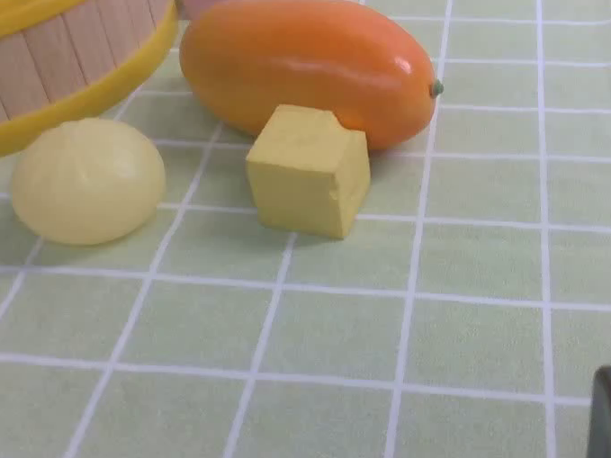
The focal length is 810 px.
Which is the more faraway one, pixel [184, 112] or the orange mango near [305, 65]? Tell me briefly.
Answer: It would be pixel [184, 112].
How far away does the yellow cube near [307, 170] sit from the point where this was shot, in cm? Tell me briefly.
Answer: Close to 29.4cm.
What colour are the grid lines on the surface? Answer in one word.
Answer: White
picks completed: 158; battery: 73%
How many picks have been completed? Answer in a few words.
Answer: 158 picks
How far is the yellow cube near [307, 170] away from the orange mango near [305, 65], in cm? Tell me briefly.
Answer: I'd say 4.9cm.
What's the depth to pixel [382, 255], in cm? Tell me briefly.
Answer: I'd say 30.3cm.
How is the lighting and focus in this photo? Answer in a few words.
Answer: Bright, slightly soft focus
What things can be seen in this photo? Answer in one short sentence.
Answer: A yellow cube, an orange mango-like fruit, a pale rounded lump, and part of a round wooden item with a yellow rim are on a checked cloth.
